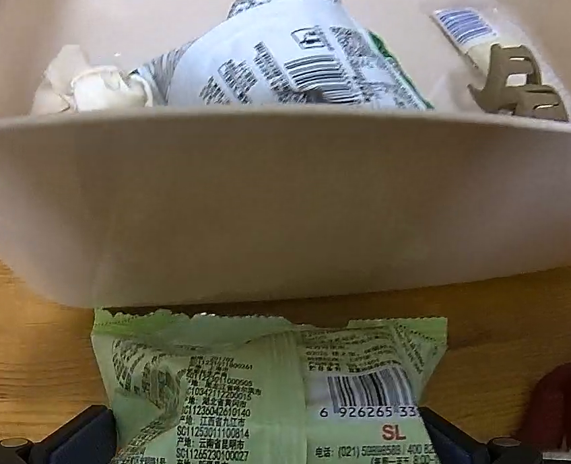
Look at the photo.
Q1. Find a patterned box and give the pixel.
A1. Not visible

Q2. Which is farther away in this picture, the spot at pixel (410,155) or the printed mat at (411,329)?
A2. Printed mat not found

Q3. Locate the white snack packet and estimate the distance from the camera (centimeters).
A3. (296,55), 14.5 cm

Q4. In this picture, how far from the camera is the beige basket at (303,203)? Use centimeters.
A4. 10.1 cm

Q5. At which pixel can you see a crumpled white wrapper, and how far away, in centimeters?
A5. (87,85), 15.8 cm

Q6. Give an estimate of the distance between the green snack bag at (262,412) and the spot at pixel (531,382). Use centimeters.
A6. 14.0 cm

